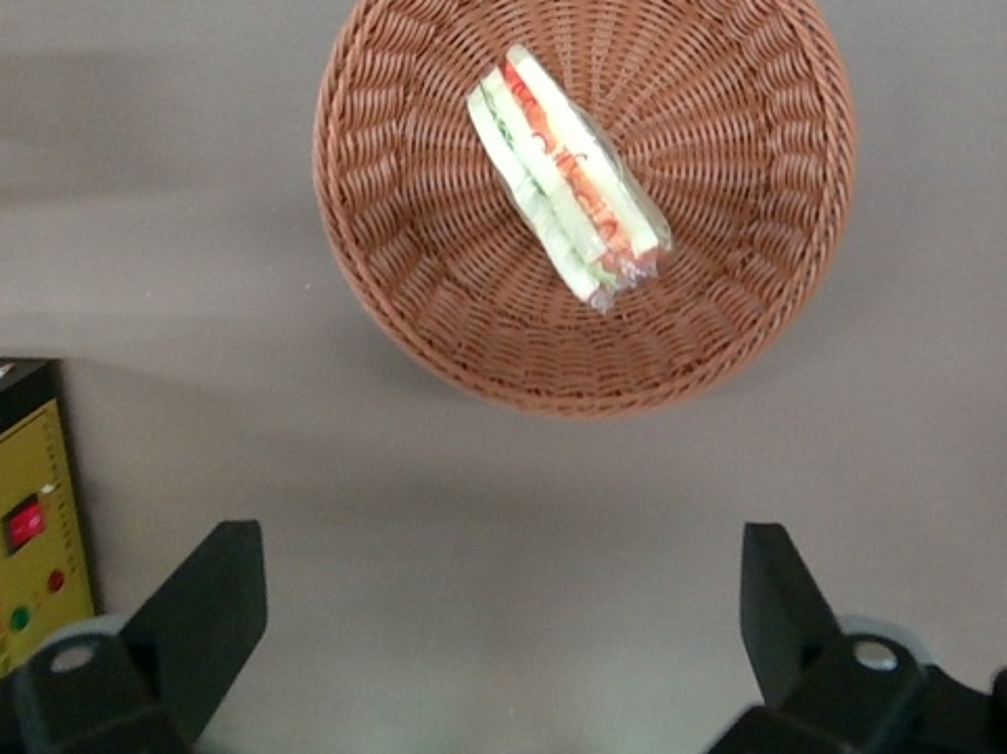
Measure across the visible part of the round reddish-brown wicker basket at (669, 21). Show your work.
True span: about 28.9 cm
Opposite edges: (314, 147), (853, 147)
Apparent span = 853 - 314 = 539 px
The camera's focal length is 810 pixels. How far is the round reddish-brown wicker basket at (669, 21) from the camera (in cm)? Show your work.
Depth = focal length * true span / apparent span = 810 * 28.9 / 539 = 43.4 cm
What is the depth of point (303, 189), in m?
0.501
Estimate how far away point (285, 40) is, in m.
0.477
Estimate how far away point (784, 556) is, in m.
0.130
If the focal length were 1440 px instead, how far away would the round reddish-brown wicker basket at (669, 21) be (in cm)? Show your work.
Depth = focal length * true span / apparent span = 1440 * 28.9 / 539 = 77.2 cm
